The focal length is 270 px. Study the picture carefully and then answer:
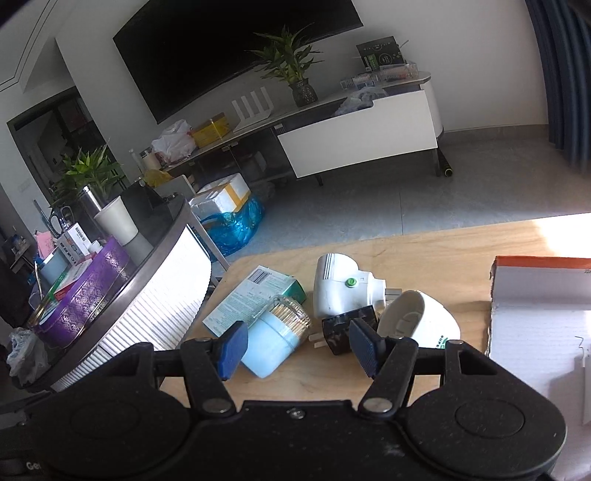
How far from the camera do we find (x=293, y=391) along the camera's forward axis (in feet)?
0.707

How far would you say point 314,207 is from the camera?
1.239 meters

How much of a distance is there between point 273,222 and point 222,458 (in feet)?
4.158

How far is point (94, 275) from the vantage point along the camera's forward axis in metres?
0.384

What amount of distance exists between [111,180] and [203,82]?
899mm

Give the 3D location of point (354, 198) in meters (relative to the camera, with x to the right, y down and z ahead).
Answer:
(0.246, -0.265, 1.155)

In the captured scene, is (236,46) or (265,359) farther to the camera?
(236,46)

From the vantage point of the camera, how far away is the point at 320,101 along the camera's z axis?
103.4cm

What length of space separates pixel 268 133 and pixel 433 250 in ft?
4.081

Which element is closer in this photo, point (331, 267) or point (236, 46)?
point (331, 267)

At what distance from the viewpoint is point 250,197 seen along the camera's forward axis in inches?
50.56

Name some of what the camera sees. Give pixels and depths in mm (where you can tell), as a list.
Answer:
- jar (275, 342): 220 mm
- black adapter (340, 329): 207 mm
- box (251, 300): 281 mm
- tipped cup (417, 322)

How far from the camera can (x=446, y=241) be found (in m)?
0.268

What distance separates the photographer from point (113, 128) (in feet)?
5.196

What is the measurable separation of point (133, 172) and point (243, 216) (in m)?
1.302

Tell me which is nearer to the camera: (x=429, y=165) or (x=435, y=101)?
(x=435, y=101)

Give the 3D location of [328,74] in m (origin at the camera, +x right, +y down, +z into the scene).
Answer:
(0.153, -0.899, 1.113)

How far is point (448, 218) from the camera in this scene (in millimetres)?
830
